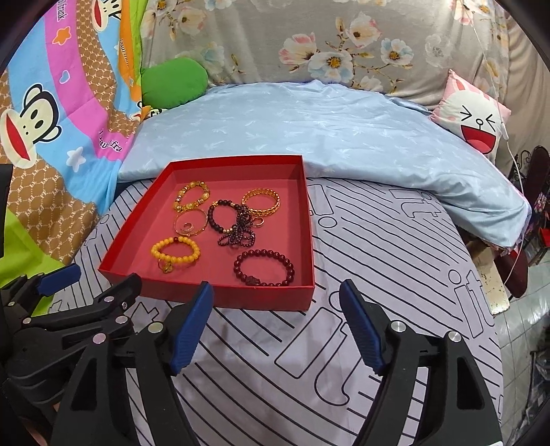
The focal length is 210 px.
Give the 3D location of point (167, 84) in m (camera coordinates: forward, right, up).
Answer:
(0.678, -0.475, 0.640)

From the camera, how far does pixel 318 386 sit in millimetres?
149

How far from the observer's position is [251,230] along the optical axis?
0.274 meters

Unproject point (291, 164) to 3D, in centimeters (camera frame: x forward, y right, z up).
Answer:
(34.1, 2.5, 11.0)

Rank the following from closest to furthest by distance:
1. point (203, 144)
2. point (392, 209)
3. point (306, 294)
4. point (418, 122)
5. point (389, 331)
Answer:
point (389, 331) < point (306, 294) < point (392, 209) < point (203, 144) < point (418, 122)

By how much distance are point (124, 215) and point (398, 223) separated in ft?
1.513

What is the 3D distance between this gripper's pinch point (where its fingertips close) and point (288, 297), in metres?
0.053

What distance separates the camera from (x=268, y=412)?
0.134 metres

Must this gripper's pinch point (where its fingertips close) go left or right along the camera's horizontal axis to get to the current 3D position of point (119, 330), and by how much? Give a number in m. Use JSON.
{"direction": "left", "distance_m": 0.070}

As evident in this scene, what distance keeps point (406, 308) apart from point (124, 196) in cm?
50.8

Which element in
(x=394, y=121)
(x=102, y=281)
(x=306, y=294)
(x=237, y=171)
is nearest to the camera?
(x=306, y=294)

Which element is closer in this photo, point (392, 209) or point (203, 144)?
point (392, 209)

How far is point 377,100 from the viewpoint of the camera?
0.716 m

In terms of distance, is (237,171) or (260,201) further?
(237,171)

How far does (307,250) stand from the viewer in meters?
0.224

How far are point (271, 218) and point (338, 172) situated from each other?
0.477ft

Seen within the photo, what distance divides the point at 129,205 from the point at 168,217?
12.0 centimetres

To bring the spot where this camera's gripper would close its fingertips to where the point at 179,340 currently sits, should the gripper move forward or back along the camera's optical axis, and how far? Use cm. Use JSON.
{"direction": "back", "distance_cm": 6.2}

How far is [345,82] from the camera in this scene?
0.825 metres

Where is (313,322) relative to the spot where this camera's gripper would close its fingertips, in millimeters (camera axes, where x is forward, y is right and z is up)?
(64, 36, -53)

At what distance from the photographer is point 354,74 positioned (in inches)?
30.62

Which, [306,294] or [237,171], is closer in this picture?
[306,294]

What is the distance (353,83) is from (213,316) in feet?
3.693

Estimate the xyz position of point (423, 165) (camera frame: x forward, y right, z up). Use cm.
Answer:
(35.3, 30.9, 13.7)

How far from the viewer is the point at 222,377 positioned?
0.156 meters

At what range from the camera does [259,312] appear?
202 millimetres

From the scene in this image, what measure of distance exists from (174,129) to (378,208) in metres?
0.545
